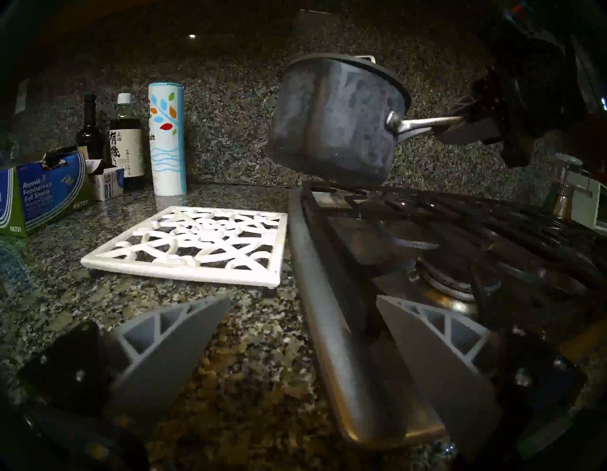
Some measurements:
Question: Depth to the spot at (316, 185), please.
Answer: 50 cm

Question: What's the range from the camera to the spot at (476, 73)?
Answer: 52 cm

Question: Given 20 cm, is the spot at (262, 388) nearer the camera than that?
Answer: yes

